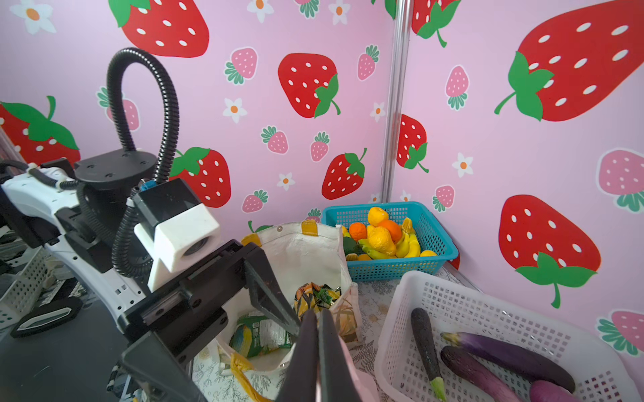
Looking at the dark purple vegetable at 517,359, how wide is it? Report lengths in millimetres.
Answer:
45 mm
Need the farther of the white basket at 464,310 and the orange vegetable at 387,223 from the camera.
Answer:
the orange vegetable
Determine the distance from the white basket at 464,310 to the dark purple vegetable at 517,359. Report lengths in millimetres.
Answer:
105 mm
